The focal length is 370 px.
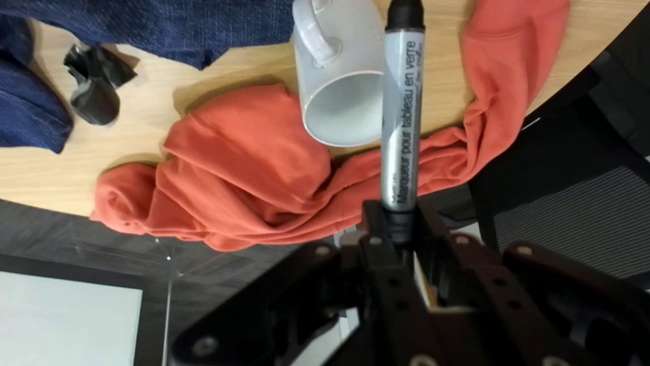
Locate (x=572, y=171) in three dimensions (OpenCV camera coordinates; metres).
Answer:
(0.616, -0.033, 0.943)

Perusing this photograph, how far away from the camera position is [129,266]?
95.97 inches

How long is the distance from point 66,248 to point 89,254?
0.465 ft

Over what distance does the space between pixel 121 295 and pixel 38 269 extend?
19.03 inches

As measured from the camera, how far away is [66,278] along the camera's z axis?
223.2 cm

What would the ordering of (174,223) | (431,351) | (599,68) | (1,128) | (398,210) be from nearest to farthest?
(431,351), (398,210), (1,128), (174,223), (599,68)

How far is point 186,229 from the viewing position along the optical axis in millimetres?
503

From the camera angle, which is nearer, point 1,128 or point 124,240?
point 1,128

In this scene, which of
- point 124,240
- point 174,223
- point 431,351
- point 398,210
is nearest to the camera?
point 431,351

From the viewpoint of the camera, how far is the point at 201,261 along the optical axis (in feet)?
8.566

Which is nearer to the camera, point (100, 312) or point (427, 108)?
point (427, 108)

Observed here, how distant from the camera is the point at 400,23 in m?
0.135

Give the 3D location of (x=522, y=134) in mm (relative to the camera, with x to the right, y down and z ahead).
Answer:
(547, -141, 1051)

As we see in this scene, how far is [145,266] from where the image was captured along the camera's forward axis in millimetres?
2467

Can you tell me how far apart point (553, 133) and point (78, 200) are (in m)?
1.071

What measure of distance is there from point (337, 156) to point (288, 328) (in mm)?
465

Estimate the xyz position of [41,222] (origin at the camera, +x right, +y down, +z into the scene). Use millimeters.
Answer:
(-1412, 187, 1843)

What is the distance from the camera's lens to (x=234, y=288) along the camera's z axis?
3268mm

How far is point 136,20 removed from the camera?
0.303m

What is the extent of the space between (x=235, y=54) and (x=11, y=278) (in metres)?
2.373

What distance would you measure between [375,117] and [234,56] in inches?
6.37

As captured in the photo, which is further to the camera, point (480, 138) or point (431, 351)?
point (480, 138)

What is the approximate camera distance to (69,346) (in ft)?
6.845
